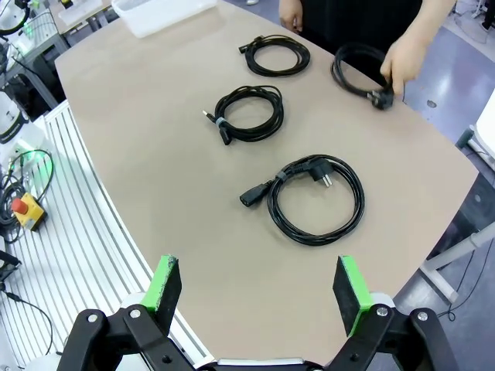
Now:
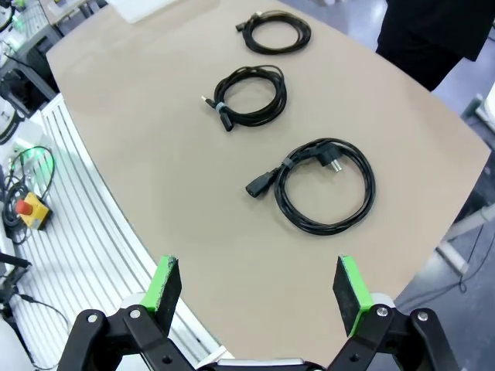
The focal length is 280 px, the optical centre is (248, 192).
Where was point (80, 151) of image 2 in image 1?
[79, 157]
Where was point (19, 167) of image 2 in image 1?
[18, 168]
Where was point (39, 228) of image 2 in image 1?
[32, 228]
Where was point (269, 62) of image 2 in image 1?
[269, 83]
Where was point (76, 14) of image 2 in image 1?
[83, 27]
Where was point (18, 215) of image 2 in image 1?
[12, 214]
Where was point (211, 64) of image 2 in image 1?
[214, 82]
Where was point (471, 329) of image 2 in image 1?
[460, 356]
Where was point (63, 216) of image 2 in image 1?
[58, 219]
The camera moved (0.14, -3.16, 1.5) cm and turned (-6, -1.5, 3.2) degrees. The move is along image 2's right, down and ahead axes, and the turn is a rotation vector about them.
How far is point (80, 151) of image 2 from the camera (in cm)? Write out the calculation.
Same point in image 1: (79, 157)
Lens distortion: too large to triangulate
Depth ≈ 71.5 cm
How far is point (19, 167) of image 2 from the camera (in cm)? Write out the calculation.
Same point in image 1: (18, 168)
Lens distortion: too large to triangulate
Depth ≈ 69.0 cm
